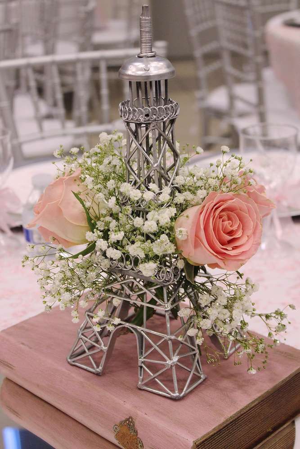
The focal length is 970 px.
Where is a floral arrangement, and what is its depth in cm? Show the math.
Location: (157, 240)
Opposite edges: (38, 202), (292, 305)
Size in pixels = sqrt((292 - 38)^2 + (305 - 202)^2) = 274 px
True size: about 21.2 cm
Distance = focal length * true size / size in pixels = 970 * 21.2 / 274 = 75.1 cm
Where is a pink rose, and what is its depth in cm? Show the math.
Location: (220, 231)
Opposite edges: (177, 245), (260, 217)
Size in pixels = sqrt((260 - 177)^2 + (245 - 217)^2) = 88 px
True size: about 6.5 cm
Distance = focal length * true size / size in pixels = 970 * 6.5 / 88 = 71.6 cm
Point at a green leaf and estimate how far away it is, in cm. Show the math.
Location: (86, 211)
Opposite edges: (72, 190), (94, 229)
Size in pixels = sqrt((94 - 72)^2 + (229 - 190)^2) = 45 px
True size: about 3.4 cm
Distance = focal length * true size / size in pixels = 970 * 3.4 / 45 = 73.3 cm
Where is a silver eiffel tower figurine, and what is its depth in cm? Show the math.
Location: (124, 280)
Opposite edges: (145, 388), (148, 8)
Size in pixels = sqrt((148 - 145)^2 + (388 - 8)^2) = 380 px
True size: about 29.7 cm
Distance = focal length * true size / size in pixels = 970 * 29.7 / 380 = 75.8 cm
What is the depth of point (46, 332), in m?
0.861
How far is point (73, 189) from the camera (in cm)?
76.5
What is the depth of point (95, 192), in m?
0.756
